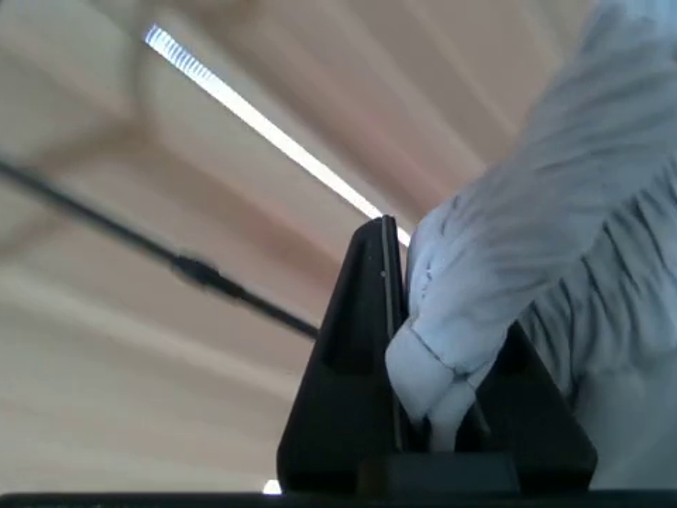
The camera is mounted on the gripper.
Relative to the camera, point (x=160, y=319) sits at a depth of 31.8 in.
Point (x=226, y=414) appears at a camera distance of 41.8 in.
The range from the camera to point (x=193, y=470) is 45.8 in.
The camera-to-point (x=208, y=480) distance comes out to 47.5 in.
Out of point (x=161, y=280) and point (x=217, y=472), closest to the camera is point (x=161, y=280).
